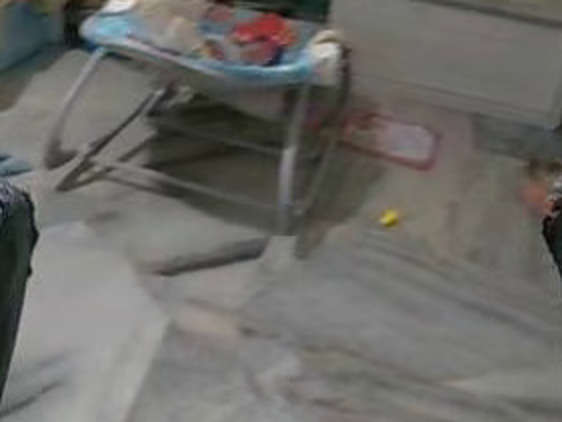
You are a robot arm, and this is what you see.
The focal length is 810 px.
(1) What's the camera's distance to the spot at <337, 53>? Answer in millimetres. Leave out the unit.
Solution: 1375
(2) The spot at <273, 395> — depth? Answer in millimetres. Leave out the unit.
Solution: 1160
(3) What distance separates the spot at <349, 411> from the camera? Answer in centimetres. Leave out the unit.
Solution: 115.7
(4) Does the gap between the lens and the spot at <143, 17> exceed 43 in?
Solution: yes
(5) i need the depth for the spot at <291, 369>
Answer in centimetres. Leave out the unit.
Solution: 120.6
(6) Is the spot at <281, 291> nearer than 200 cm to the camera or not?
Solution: yes
